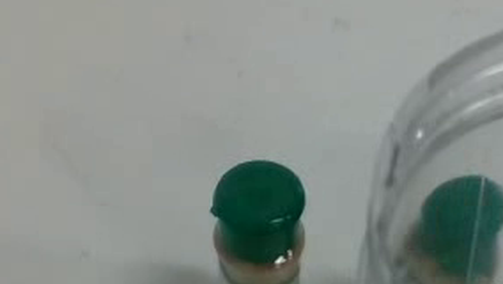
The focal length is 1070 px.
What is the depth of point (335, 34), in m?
0.617
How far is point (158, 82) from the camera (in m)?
0.587
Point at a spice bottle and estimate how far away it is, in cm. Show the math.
Pixel: (257, 197)
Edge pixels: (220, 260), (300, 260)
Span in the image = 300 - 220 = 80 px
Actual span ≈ 3.3 cm
Distance from the camera = focal length · actual span / span in the image = 1070 · 3.3 / 80 = 44.1 cm
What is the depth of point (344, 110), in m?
0.584
